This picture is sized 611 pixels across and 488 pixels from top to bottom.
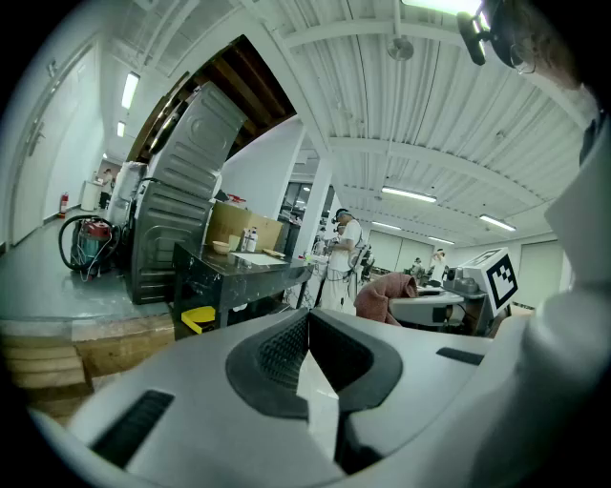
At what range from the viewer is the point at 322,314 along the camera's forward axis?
0.320 ft

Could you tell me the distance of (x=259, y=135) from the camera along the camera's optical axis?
187.2 centimetres

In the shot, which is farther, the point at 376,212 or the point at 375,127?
the point at 376,212

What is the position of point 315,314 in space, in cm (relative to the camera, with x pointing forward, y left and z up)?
(9.9, -0.7, -5.3)

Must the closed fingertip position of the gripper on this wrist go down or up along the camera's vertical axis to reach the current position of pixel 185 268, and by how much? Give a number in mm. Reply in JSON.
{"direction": "down", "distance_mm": 76}

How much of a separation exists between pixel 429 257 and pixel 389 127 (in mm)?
3928

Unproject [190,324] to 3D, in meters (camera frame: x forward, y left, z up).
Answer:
(0.676, 0.715, -0.512)

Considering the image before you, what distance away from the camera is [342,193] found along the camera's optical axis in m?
4.404

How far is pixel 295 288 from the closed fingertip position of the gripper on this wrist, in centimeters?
201.3

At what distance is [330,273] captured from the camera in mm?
1868

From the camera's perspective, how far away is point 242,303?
0.572 metres

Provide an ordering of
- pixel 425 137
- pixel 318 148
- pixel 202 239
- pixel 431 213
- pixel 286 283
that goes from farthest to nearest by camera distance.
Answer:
pixel 431 213 > pixel 318 148 > pixel 425 137 > pixel 202 239 > pixel 286 283

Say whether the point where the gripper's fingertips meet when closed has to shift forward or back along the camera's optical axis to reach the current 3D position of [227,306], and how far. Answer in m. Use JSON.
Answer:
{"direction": "forward", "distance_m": 0.389}

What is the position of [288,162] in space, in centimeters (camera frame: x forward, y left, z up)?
(180.4, 23.8, 107.9)

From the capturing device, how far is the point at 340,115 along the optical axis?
1.694m

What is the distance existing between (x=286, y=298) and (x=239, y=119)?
7.289ft

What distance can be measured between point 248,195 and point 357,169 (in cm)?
249.7

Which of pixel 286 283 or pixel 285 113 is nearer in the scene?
pixel 286 283

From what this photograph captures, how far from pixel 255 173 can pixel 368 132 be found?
1877mm

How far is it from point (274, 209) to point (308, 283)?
3.681 feet

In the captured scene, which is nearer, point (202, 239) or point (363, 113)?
point (202, 239)

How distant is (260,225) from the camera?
1303 millimetres

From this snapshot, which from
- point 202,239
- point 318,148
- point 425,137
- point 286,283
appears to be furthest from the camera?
point 318,148

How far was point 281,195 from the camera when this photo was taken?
1824 mm

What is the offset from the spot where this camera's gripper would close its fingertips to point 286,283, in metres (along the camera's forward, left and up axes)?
(0.838, 0.140, -0.230)

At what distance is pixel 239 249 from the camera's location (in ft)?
3.567

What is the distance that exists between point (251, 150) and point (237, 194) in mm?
817
